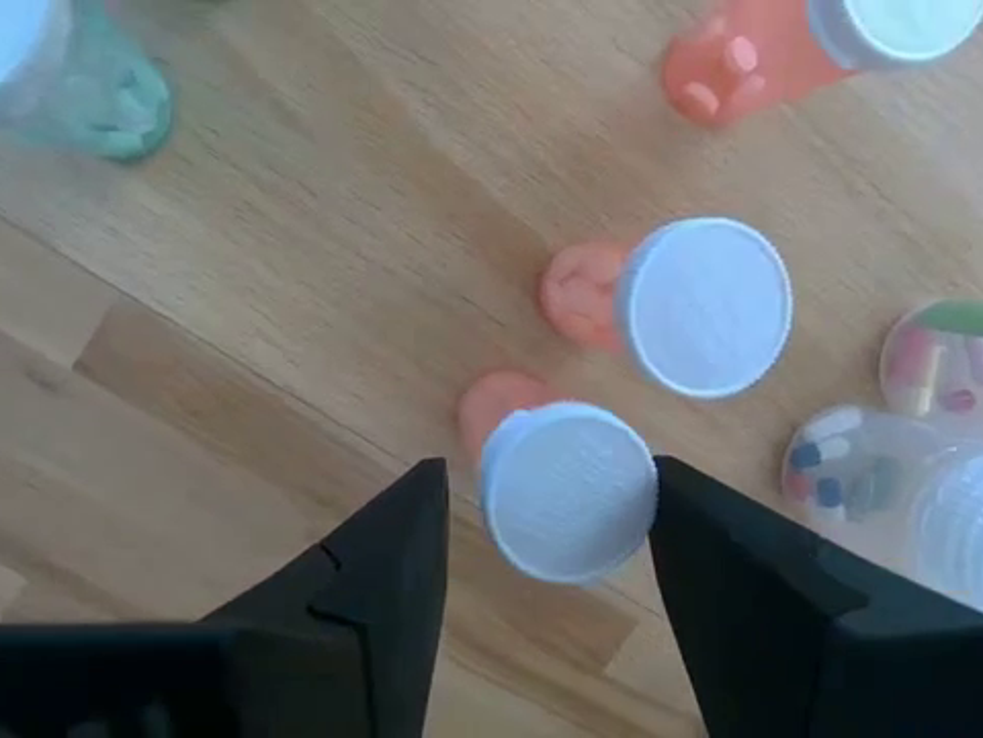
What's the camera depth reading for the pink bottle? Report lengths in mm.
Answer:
From where the picture was taken, the pink bottle is about 95 mm away.
